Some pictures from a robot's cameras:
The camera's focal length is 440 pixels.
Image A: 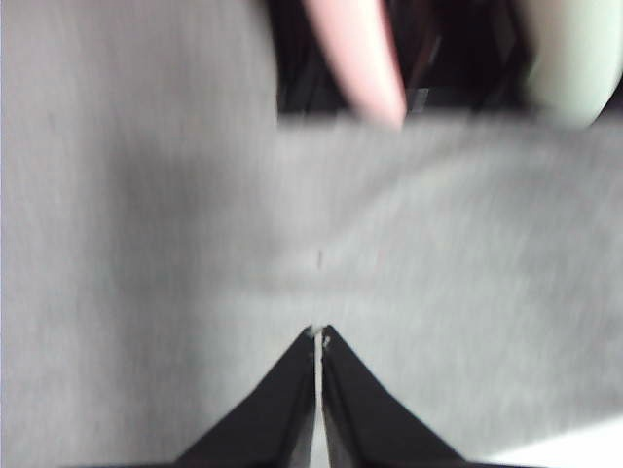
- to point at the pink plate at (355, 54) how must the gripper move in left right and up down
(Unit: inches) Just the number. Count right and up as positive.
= 0.7, 3.1
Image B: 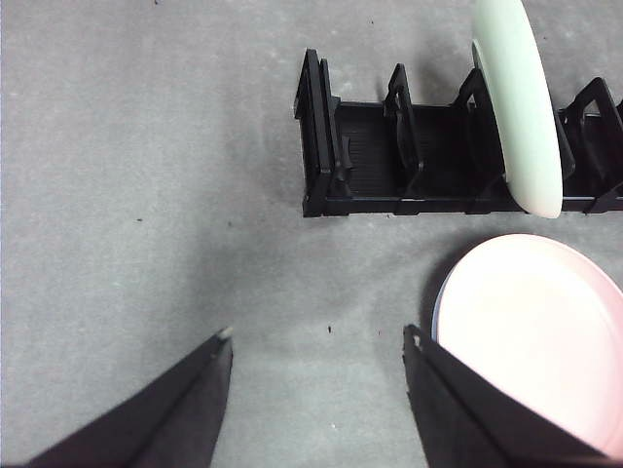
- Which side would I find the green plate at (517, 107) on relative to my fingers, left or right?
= right
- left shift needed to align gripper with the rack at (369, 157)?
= No.
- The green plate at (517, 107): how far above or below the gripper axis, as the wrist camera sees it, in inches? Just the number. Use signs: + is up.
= 1.8
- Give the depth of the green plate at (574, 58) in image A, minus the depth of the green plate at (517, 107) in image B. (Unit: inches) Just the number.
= -1.8
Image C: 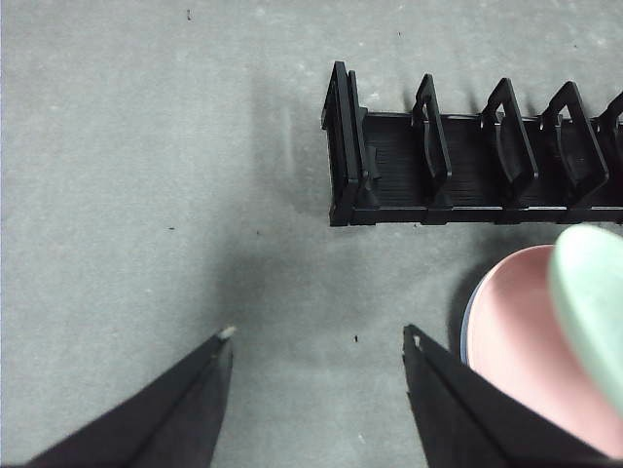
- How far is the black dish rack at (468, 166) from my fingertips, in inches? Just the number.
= 13.9
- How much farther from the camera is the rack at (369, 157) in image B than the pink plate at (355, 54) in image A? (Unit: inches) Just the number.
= 8.5
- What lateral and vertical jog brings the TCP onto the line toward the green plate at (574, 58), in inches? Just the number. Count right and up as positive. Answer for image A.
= 5.6, 3.0
